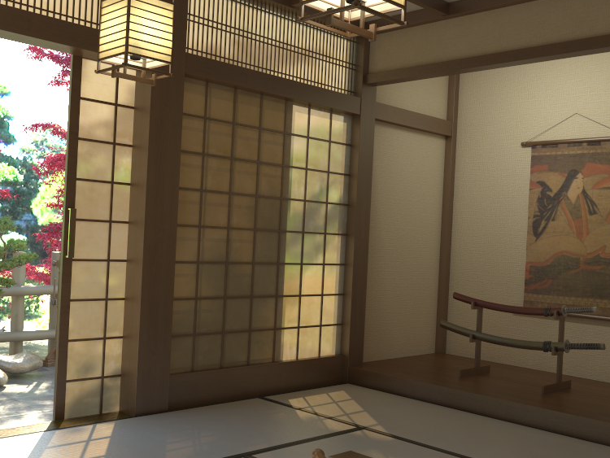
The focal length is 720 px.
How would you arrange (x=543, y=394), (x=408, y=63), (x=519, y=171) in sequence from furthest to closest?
(x=519, y=171)
(x=408, y=63)
(x=543, y=394)

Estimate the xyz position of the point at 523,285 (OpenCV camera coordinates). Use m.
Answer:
(1.94, 0.50, 6.48)

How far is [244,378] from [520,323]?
2680mm

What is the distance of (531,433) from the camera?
467 cm

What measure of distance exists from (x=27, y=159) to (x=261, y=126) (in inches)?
243

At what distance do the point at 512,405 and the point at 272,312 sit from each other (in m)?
1.84

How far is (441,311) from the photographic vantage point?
6975 millimetres

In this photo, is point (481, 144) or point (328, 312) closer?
point (328, 312)

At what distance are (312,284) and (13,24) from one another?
295 cm

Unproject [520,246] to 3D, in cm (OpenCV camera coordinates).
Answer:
(193, 15, 652)

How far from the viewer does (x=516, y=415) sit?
4.94 metres

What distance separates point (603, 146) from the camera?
603 cm

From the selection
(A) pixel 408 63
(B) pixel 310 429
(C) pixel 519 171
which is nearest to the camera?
(B) pixel 310 429

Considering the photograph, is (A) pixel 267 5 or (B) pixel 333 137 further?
(B) pixel 333 137

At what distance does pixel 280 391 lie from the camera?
549 centimetres

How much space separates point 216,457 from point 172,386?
110 centimetres

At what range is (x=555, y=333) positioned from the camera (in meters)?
6.25

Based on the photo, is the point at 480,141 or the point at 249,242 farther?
the point at 480,141

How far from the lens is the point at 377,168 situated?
6302mm

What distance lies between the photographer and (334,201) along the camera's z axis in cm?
594

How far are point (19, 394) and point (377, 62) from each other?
386 cm

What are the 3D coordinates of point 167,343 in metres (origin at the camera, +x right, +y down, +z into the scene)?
(-0.90, 0.75, 4.69)

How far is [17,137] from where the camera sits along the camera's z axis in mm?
10208
